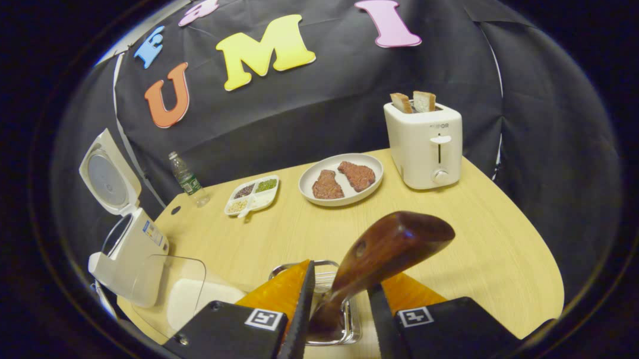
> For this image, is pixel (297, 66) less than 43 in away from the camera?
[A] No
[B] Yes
[B]
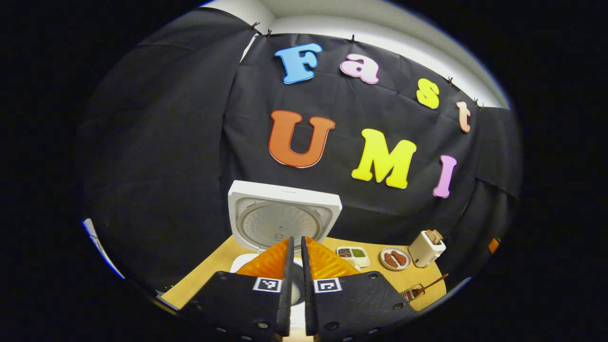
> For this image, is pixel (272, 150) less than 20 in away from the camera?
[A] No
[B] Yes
[A]
